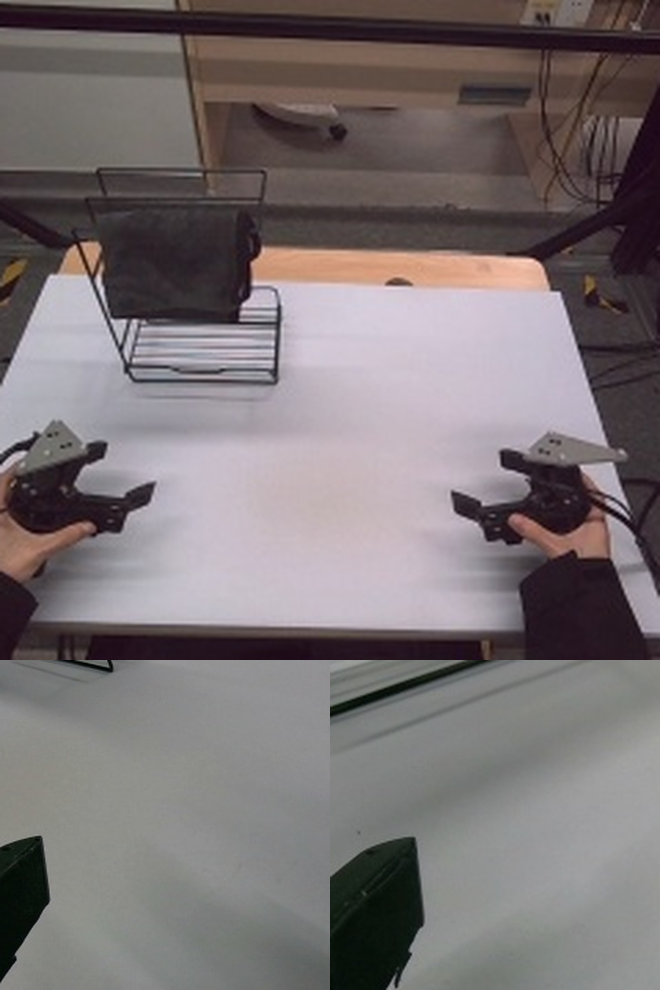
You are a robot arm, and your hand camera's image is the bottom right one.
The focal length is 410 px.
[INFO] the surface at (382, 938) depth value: 78 millimeters
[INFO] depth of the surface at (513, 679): 223 millimeters
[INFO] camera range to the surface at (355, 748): 192 millimeters
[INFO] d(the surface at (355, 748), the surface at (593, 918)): 129 millimeters
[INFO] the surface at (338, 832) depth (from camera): 164 millimeters
